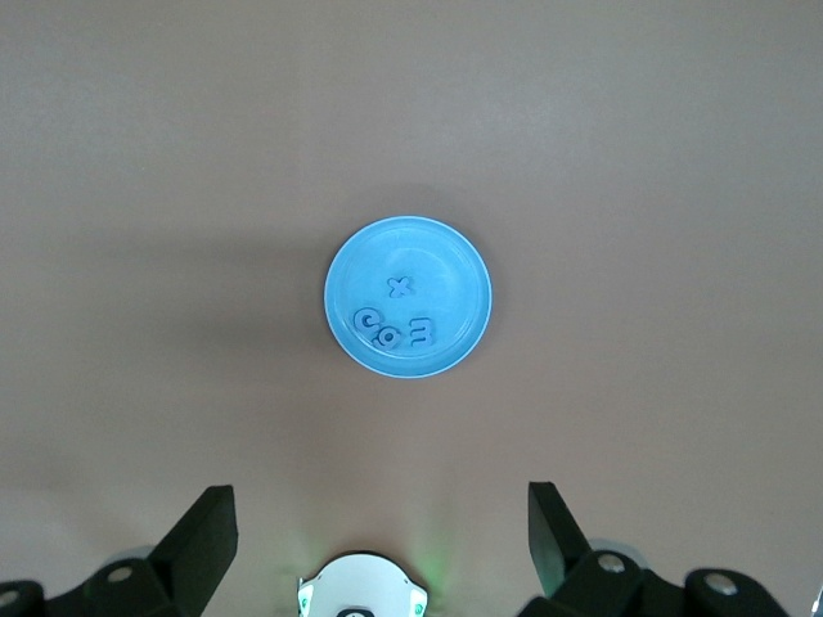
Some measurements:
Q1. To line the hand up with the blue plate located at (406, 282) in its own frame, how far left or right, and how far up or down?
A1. Right: 0.2 inches, up: 1.7 inches.

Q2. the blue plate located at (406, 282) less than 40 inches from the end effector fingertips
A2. Yes.

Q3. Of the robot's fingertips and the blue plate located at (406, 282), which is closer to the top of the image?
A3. The blue plate located at (406, 282).

